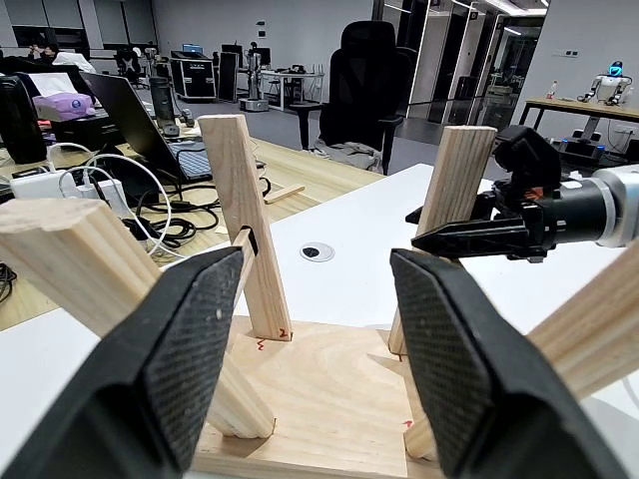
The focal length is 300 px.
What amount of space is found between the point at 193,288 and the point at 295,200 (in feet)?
2.10

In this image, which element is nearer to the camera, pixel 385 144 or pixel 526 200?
pixel 526 200

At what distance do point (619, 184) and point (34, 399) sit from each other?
19.72 inches

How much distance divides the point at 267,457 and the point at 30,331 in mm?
303

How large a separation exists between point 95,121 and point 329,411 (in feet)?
3.57

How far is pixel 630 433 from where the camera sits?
0.868 ft

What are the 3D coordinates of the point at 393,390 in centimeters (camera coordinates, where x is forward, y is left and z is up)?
(23.5, -6.0, -11.3)

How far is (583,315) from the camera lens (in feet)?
0.36

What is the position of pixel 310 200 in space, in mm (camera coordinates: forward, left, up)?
(703, 18, 110)

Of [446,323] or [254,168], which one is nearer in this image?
[446,323]

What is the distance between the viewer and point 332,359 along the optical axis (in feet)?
0.85

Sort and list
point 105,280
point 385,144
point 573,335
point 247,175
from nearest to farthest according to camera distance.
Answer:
point 105,280 → point 573,335 → point 247,175 → point 385,144

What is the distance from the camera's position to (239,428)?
0.19 m

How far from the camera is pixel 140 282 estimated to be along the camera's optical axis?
92 mm

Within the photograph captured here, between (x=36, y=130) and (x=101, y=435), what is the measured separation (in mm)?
1115

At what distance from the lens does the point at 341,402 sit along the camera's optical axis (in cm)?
22.5

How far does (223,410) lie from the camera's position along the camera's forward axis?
0.17 m

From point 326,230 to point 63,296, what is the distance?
0.49m

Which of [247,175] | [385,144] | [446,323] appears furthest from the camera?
[385,144]

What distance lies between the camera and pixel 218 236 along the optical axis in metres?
0.54

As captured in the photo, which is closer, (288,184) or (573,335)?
(573,335)

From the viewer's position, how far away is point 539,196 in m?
0.23

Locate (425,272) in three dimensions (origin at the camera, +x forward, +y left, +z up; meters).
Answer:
(0.074, -0.027, -0.006)
